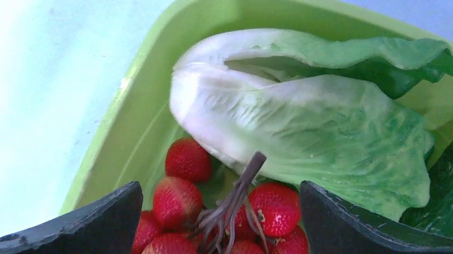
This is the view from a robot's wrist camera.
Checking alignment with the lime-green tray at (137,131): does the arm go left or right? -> left
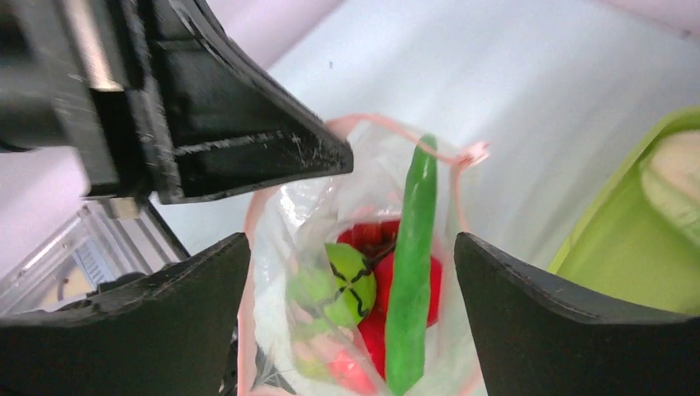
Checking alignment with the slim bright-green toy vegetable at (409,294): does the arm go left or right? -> right
